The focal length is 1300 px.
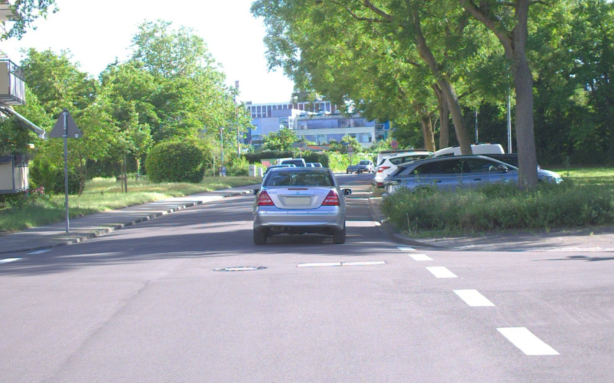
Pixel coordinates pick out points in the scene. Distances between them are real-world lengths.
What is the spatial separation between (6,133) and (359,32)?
15353mm

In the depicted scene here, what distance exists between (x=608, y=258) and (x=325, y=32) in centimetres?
2926

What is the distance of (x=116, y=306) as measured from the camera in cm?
1422

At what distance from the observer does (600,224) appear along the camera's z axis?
81.1ft

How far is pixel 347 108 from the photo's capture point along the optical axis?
7205cm

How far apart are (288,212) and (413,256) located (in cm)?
293

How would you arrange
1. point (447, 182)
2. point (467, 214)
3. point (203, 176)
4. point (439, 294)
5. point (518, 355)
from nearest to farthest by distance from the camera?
point (518, 355) < point (439, 294) < point (467, 214) < point (447, 182) < point (203, 176)

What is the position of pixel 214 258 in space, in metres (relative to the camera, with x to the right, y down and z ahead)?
(-1.50, 1.07, 21.10)

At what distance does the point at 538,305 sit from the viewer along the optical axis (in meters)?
13.1

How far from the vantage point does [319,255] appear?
69.8 ft

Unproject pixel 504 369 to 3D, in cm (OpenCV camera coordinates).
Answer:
(143, 128, 939)

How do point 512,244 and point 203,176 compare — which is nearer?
point 512,244

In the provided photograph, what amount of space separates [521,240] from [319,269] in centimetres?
638

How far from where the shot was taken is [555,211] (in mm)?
24661

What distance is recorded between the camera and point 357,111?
233 ft

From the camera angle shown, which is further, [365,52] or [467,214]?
[365,52]

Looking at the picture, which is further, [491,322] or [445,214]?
[445,214]

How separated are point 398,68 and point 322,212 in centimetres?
3302

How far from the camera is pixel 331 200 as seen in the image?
22.6 metres

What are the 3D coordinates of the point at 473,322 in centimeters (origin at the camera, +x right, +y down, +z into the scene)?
(155, 121, 1210)

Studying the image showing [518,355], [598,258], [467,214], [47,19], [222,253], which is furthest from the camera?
[47,19]

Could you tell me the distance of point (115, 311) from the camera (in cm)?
1381

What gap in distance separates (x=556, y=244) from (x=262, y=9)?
84.2ft
